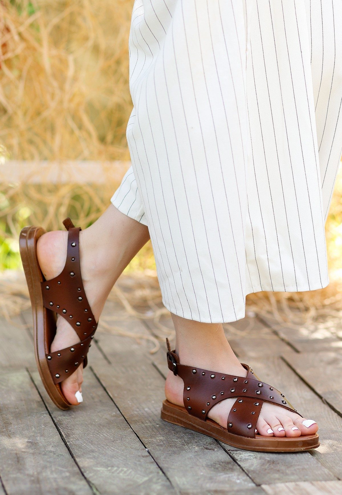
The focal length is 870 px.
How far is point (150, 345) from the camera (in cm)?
143.2
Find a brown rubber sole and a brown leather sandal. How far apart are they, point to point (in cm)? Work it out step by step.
Brown rubber sole: at (39, 313), depth ≈ 117.9 cm
Brown leather sandal: at (61, 304), depth ≈ 116.5 cm
Gap in the image plane ≈ 3.3 cm
Depth gap = 117.9 - 116.5 = 1.4 cm
Distance = √(gap in the image plane² + depth gap²) = √(3.3² + 1.4²) = 3.6 cm
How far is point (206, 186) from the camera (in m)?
1.00
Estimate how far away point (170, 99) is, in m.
1.00
